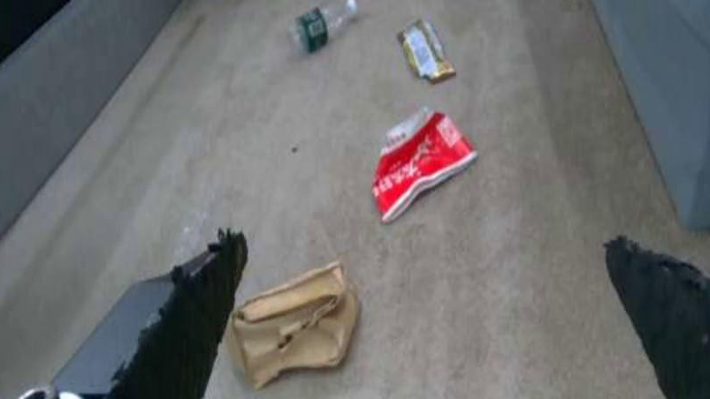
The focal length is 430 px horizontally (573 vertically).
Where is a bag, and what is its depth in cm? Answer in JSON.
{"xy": [296, 325], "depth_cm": 51.4}
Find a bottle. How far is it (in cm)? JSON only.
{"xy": [323, 23], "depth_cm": 100.8}
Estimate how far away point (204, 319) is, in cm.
9.6
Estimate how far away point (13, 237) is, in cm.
90.2
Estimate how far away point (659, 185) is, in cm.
54.7
